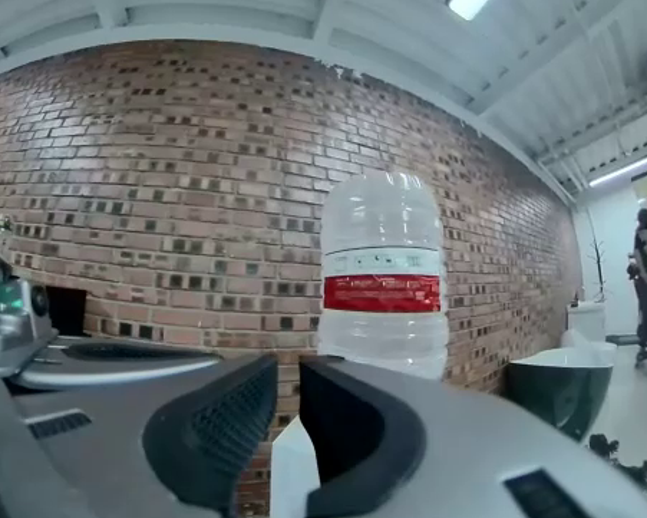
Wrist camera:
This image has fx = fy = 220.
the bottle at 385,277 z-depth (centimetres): 33
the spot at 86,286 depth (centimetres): 48
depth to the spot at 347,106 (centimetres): 107
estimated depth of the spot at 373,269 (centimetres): 34
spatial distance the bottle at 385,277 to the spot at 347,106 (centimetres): 115
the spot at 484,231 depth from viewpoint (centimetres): 133
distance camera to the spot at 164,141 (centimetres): 66
